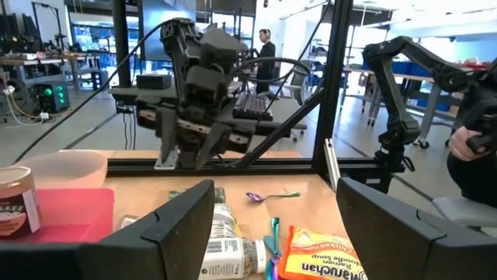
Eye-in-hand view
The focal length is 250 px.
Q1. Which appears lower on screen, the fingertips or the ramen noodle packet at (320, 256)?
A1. the ramen noodle packet at (320, 256)

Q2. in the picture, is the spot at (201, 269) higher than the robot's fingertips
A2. no

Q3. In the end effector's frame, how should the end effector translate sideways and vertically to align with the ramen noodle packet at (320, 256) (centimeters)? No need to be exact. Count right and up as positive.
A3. (9, -23)

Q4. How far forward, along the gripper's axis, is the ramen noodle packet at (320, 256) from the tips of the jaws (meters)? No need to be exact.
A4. 0.19

